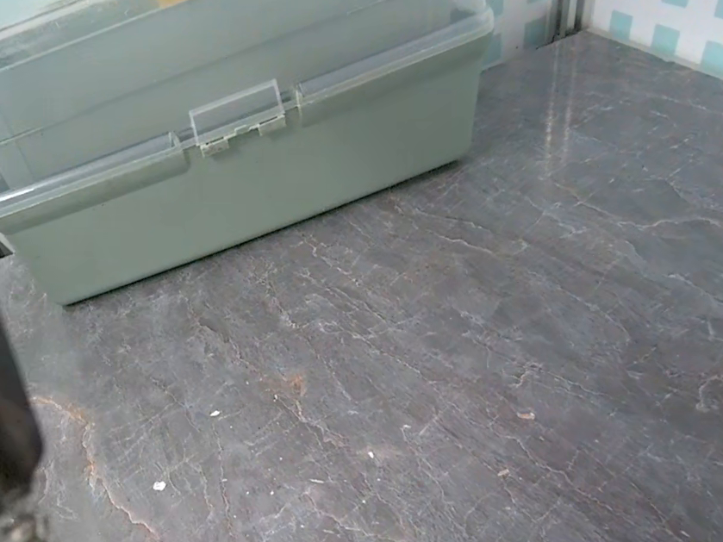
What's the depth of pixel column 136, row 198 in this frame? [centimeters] Maybe 44.0 cm.
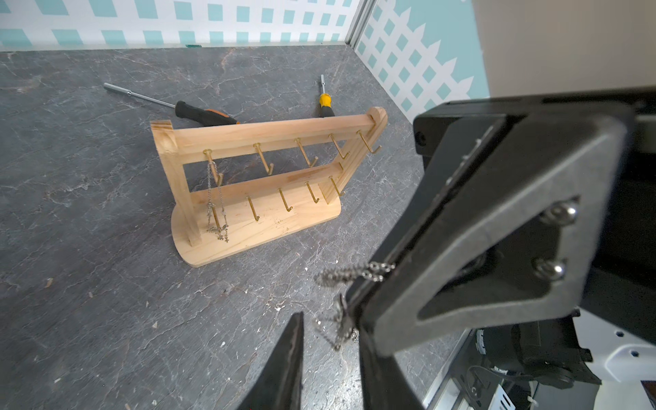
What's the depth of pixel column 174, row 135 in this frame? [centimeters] Maybe 15.9 cm.
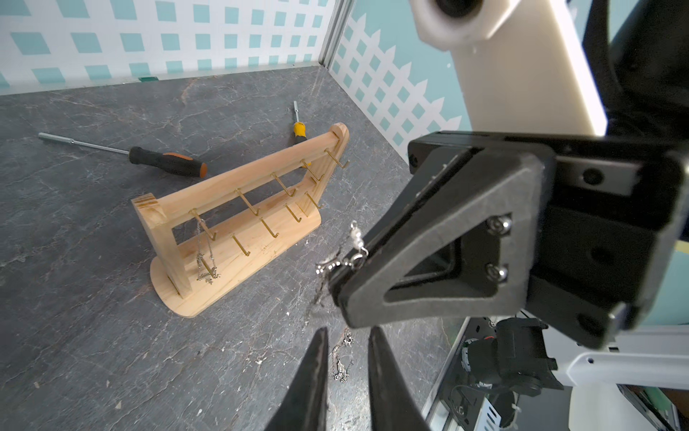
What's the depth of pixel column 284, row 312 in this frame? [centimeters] Maybe 35.2 cm.
